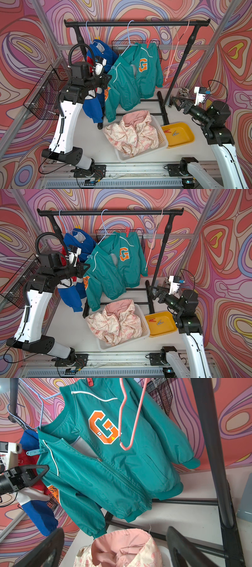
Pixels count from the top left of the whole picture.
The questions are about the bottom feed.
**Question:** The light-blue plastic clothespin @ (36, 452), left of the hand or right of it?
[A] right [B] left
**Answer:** B

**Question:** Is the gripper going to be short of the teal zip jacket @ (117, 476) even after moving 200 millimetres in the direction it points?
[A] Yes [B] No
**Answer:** A

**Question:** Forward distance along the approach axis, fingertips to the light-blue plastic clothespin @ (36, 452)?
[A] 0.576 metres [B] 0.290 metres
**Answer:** B

